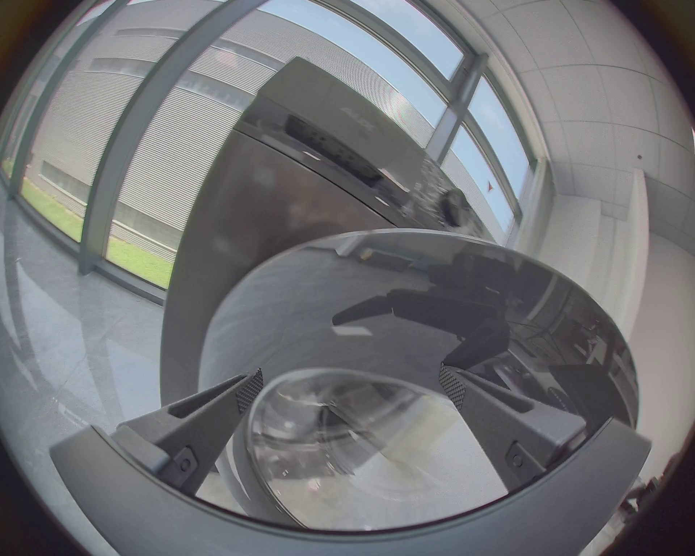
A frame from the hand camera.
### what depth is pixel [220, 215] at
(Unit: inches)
6.4 inches

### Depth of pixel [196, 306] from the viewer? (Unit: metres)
0.178 metres

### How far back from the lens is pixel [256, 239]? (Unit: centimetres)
18.3 centimetres

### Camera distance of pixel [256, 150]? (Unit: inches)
6.0 inches

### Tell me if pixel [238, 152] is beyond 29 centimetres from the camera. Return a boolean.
False

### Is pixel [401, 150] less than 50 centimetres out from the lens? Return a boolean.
True

